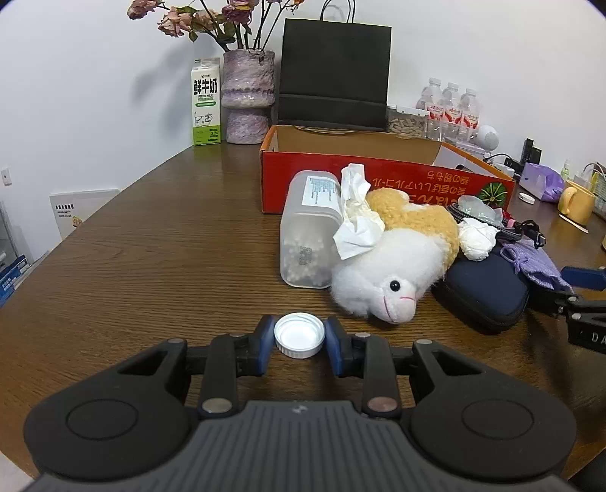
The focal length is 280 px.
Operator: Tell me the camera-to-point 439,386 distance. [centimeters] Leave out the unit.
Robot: 6.4
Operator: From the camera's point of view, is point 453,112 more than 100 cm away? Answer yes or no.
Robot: no
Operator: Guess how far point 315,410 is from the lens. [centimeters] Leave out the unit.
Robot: 5.8
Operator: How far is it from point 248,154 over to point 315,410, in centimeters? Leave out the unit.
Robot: 57.4
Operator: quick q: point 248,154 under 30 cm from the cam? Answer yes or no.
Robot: no
